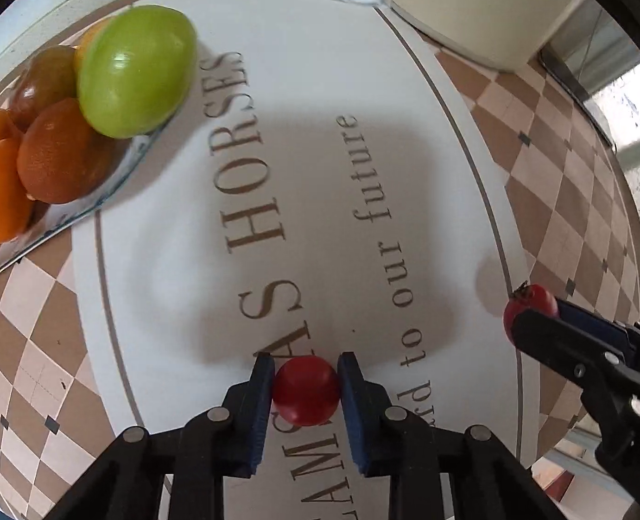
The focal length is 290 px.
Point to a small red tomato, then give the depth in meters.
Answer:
[306,390], 0.104 meters

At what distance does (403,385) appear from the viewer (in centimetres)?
14.0

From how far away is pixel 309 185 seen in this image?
0.488ft

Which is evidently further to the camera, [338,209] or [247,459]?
[338,209]

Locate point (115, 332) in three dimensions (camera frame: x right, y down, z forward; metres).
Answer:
(-0.110, 0.037, 0.120)

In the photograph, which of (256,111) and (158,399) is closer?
(158,399)

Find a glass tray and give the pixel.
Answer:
[70, 214]

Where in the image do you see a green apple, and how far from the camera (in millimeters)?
(134, 70), 77 millimeters

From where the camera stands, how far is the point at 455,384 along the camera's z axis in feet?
0.475

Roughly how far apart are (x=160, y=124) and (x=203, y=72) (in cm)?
7.2

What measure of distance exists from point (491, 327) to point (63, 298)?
0.874 ft

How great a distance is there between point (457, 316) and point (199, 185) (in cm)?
16.2

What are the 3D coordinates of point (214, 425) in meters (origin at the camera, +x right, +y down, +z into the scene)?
(-0.030, 0.046, 0.067)

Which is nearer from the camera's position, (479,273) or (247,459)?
(247,459)

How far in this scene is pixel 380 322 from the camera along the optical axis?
143 millimetres

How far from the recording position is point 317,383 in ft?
0.349

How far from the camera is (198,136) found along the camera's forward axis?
0.144m

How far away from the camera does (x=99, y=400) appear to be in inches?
4.39

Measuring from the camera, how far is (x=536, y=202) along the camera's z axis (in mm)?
178

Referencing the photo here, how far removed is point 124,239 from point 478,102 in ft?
0.899
